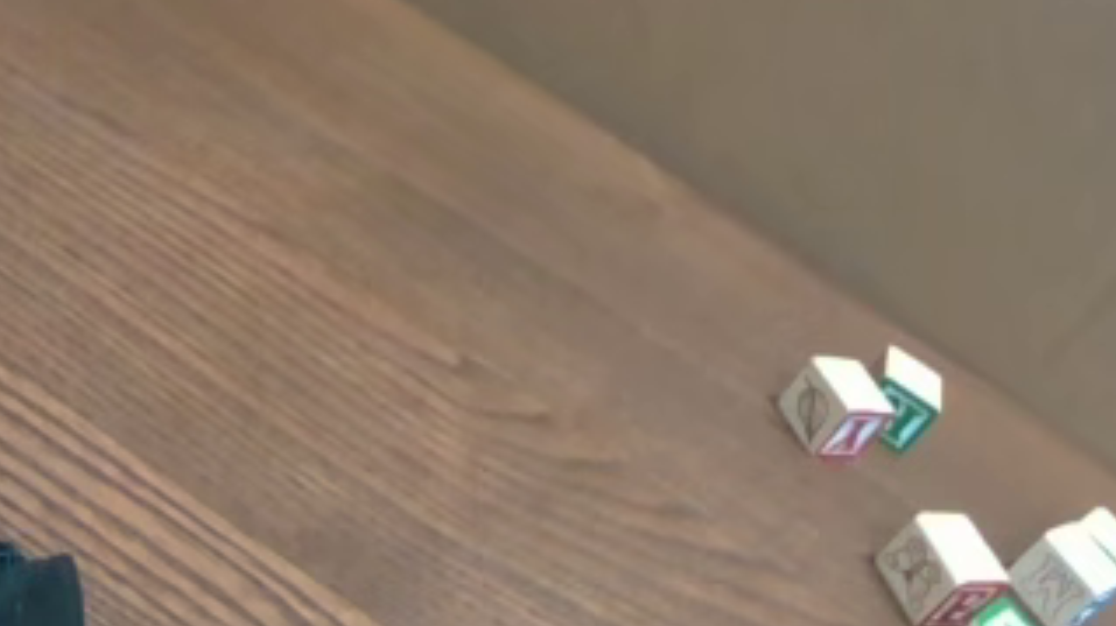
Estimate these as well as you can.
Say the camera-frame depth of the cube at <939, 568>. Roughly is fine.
about 16 in

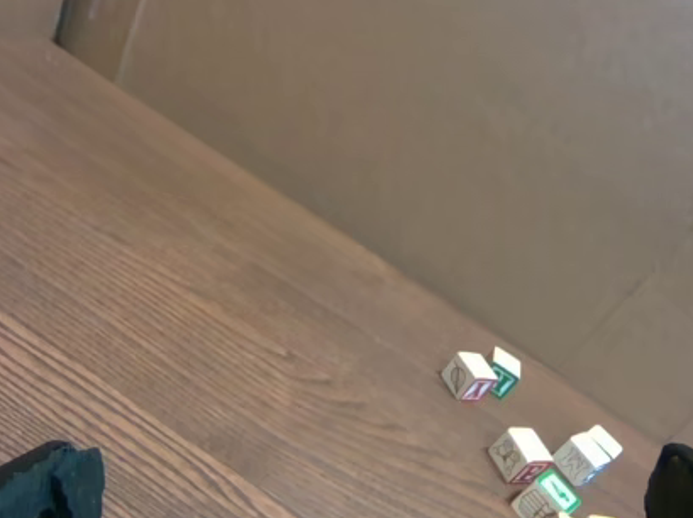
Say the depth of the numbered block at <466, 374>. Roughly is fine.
about 19 in

